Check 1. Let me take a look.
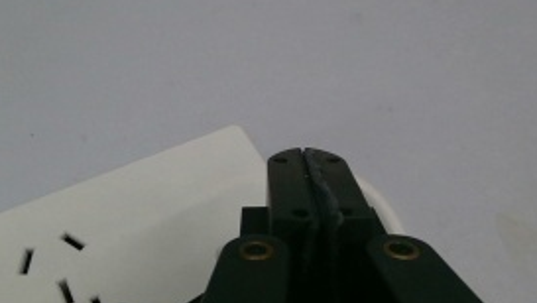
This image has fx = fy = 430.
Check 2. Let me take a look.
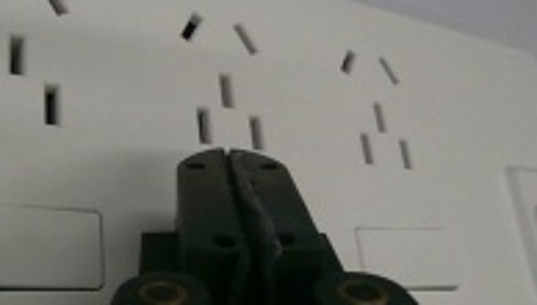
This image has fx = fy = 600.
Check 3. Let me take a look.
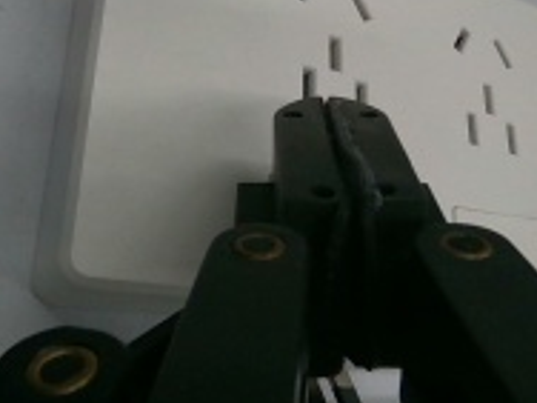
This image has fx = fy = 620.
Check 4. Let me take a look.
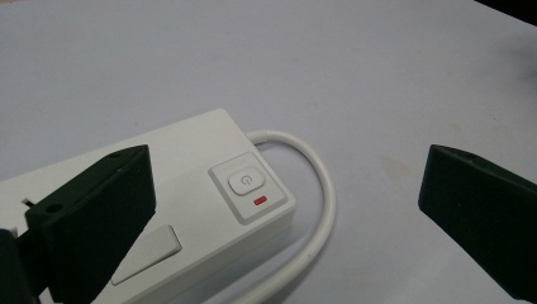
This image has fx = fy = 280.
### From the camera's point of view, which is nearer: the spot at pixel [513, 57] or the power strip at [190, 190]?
The power strip at [190, 190] is the nearer one.

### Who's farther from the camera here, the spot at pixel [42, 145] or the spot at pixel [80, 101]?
It would be the spot at pixel [80, 101].

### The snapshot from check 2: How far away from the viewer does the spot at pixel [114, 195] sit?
The depth is 107 mm.

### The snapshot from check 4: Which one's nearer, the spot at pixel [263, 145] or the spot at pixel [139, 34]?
The spot at pixel [263, 145] is closer.

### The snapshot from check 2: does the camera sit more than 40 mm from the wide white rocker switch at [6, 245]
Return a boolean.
true

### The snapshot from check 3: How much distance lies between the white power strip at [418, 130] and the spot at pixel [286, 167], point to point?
I get 60 mm.

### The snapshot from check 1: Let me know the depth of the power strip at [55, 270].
Looks like 126 mm.

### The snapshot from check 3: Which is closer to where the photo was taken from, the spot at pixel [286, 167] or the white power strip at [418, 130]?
That would be the spot at pixel [286, 167].

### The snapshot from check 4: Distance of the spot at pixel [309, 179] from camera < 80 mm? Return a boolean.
false

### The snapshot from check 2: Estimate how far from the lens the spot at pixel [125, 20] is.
Maybe 124 mm.

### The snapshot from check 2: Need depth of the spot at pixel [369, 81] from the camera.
About 159 mm from the camera.

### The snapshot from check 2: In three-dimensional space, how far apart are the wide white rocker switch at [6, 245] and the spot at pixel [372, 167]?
About 87 mm.

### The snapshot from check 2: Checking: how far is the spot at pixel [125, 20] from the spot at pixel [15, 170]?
They're about 42 mm apart.

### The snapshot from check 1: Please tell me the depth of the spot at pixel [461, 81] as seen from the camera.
About 234 mm from the camera.

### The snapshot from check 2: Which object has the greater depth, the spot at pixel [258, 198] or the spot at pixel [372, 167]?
It would be the spot at pixel [372, 167].

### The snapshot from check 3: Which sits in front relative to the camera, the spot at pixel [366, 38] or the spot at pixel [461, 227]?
It's the spot at pixel [461, 227].

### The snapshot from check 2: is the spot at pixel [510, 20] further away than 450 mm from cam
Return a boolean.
false

